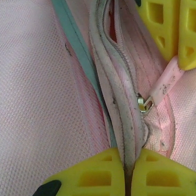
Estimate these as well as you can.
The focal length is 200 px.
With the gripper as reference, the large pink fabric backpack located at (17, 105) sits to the left.
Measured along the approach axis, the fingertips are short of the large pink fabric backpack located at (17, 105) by 0.036 m.
